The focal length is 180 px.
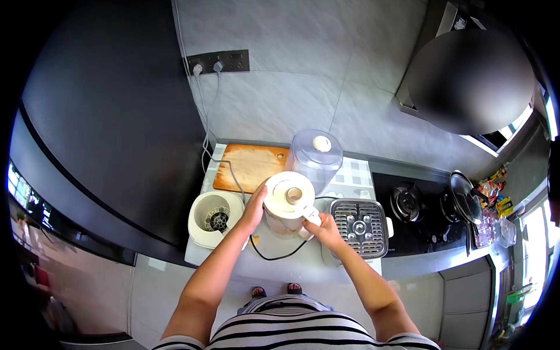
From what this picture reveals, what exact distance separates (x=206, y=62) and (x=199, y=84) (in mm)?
98

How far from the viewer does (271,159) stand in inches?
33.00

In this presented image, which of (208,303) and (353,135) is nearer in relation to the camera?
(208,303)

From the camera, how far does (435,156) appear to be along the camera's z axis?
75.2 cm

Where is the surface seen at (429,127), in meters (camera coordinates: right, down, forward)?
(0.727, -0.244, 0.642)

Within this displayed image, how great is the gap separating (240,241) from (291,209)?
14.4 centimetres

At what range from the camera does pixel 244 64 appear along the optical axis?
539mm

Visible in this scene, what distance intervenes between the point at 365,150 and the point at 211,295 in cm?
87.3

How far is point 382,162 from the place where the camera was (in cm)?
88.3

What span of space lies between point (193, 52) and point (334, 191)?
31.88 inches

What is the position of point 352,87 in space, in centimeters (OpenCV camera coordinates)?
(26.0, -32.3, 57.1)

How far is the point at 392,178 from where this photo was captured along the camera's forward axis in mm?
789

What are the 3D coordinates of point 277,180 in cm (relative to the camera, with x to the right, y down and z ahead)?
(-0.6, 1.4, 48.3)

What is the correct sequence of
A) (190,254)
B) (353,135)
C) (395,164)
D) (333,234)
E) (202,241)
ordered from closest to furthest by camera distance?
(333,234)
(202,241)
(190,254)
(353,135)
(395,164)

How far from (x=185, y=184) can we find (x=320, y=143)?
1.943 ft

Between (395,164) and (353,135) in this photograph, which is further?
(395,164)

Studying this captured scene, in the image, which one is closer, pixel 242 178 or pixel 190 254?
pixel 190 254

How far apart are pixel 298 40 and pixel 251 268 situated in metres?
0.802

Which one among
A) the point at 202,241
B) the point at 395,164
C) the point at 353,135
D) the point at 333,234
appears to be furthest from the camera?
the point at 395,164

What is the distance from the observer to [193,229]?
0.517m

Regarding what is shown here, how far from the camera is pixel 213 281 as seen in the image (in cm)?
29.4

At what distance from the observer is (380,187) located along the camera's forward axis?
0.787m

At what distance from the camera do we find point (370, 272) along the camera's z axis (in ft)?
1.087
